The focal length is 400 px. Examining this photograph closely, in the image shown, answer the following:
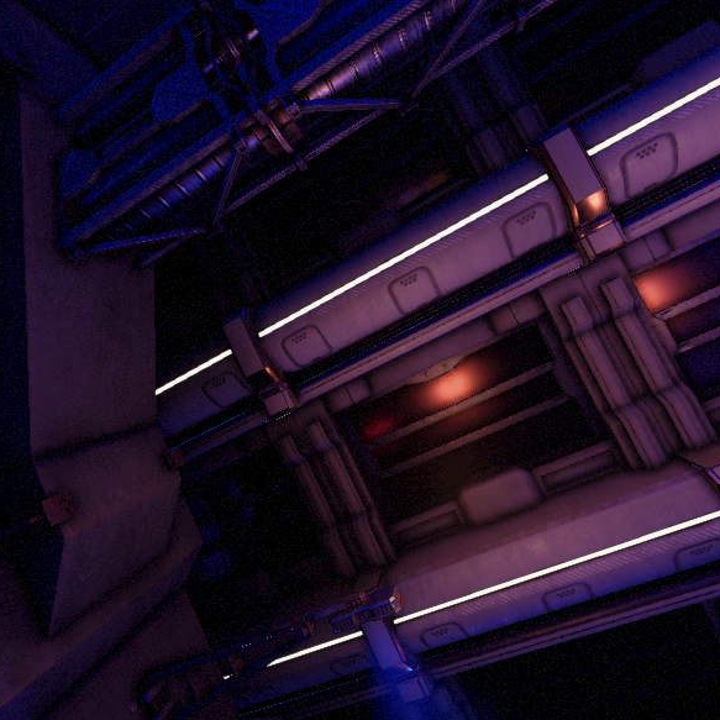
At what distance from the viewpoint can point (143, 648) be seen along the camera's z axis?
4.68m

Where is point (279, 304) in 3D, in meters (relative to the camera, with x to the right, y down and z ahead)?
(-1.23, -0.85, 6.04)

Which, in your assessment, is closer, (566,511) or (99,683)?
(99,683)

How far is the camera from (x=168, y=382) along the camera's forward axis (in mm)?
6443

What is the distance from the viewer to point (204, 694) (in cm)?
435

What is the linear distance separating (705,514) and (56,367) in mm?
7522

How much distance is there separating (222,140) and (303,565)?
6.78 metres

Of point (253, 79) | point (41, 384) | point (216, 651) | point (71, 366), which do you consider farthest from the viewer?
point (216, 651)

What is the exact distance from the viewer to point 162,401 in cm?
645

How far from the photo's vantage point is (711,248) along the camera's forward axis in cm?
582

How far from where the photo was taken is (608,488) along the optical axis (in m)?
5.65

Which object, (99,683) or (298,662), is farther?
(298,662)

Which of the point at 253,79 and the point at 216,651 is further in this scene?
the point at 216,651

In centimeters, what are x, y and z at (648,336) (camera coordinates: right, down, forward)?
(420, -34, 576)

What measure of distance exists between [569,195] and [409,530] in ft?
18.3

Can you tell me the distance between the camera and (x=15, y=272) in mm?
3566

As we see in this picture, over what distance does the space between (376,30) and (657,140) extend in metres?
3.87

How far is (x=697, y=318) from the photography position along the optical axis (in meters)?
5.90

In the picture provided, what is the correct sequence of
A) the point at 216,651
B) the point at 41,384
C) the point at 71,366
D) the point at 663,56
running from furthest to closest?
the point at 663,56 → the point at 216,651 → the point at 71,366 → the point at 41,384

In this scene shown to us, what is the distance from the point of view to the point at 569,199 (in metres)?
4.96

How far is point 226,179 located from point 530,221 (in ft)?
12.4

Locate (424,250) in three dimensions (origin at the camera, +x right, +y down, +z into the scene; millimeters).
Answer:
(886, -1522, 5450)

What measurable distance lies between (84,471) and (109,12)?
5.16m
